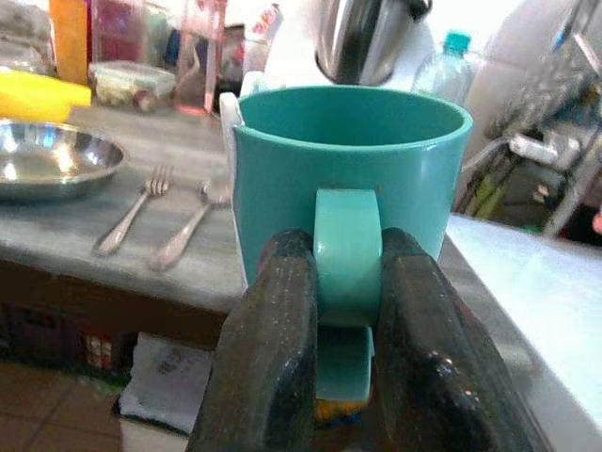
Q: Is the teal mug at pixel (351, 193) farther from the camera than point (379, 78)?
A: nope
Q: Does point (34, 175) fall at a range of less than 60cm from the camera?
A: yep
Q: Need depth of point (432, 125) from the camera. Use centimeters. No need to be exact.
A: 15
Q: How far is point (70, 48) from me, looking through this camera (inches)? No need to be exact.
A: 25
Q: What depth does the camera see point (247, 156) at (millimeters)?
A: 105
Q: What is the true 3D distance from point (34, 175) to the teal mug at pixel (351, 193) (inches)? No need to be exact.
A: 15
